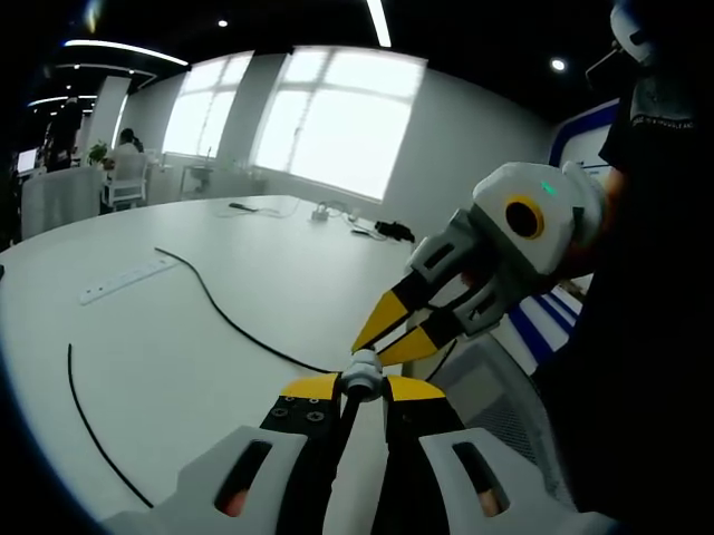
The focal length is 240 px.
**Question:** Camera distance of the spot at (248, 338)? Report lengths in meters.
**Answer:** Around 0.36 m

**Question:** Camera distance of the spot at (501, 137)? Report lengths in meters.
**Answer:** Around 1.81 m

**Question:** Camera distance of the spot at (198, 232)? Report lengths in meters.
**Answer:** Around 0.68 m

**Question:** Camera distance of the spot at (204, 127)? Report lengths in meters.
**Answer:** Around 2.67 m

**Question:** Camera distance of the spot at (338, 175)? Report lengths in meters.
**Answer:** Around 2.46 m

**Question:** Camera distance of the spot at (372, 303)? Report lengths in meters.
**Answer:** Around 0.62 m

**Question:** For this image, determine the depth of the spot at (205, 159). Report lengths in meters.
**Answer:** Around 2.80 m

